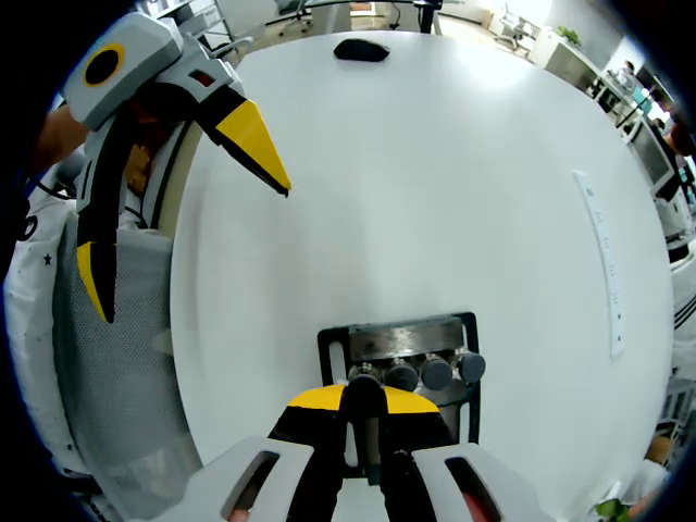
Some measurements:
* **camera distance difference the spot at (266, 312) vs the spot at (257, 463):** 15 centimetres
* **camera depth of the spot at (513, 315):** 19 centimetres
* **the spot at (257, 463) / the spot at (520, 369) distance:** 24 centimetres
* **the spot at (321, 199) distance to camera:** 21 centimetres
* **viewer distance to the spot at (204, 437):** 17 centimetres
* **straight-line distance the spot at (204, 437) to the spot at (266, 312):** 18 centimetres
